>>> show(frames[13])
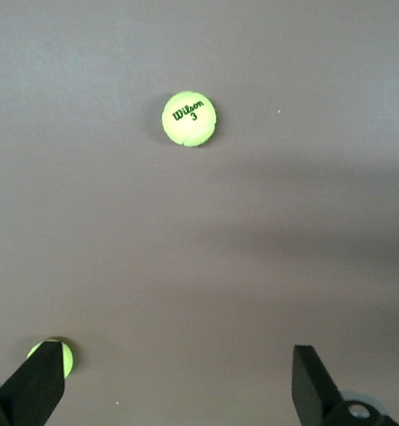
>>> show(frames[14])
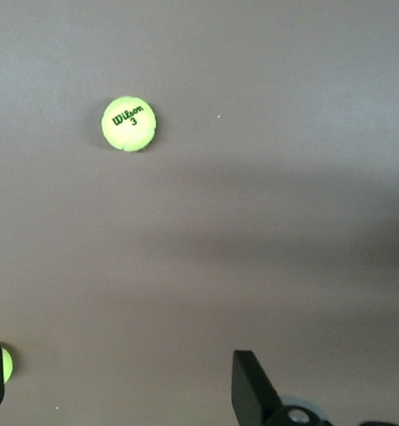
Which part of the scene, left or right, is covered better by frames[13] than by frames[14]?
Left.

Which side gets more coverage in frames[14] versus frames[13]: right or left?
Right.

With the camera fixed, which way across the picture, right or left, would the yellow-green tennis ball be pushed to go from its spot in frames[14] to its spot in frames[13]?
Right.

